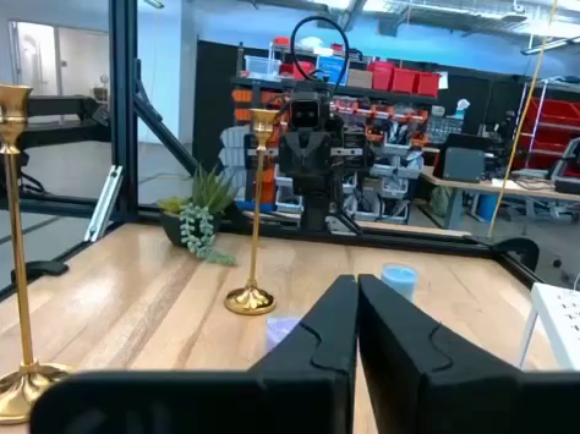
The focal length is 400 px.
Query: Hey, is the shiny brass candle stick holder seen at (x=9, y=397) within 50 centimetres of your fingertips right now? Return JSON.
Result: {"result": true}
